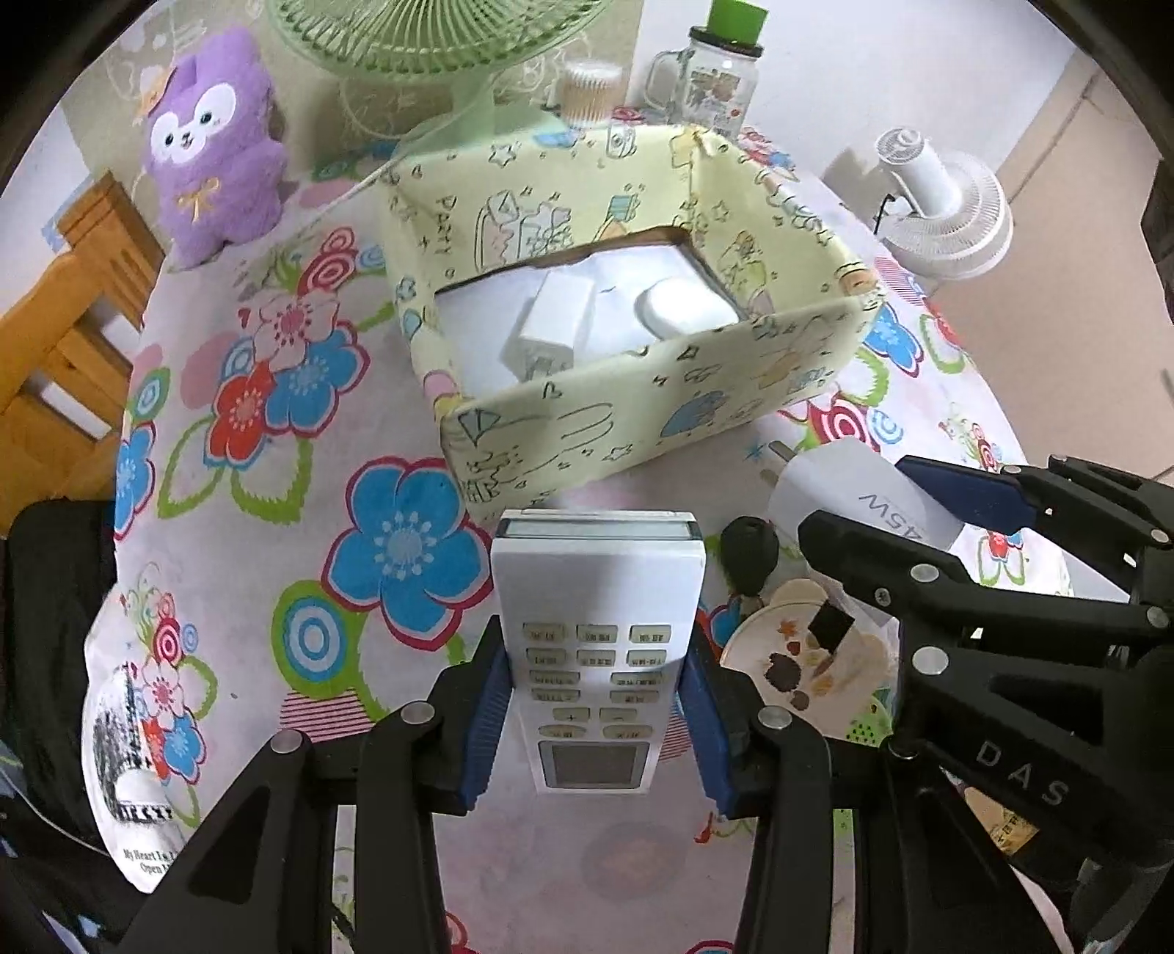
Input: Tell me which of the white remote at column 596, row 591 and the fabric box at column 478, row 210 is more distant from the lens.
Output: the fabric box
Input: Give me the width of the white remote at column 596, row 591, please. (Unit: m) Roughly is fine.
Output: 0.04 metres
